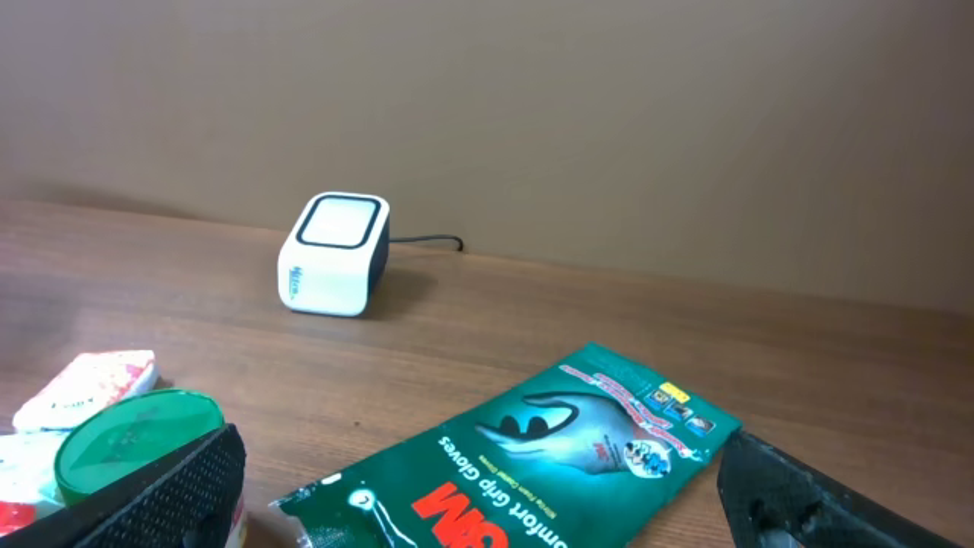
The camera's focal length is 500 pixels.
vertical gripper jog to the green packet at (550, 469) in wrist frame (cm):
17 down
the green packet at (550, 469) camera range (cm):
31
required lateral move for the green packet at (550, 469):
right
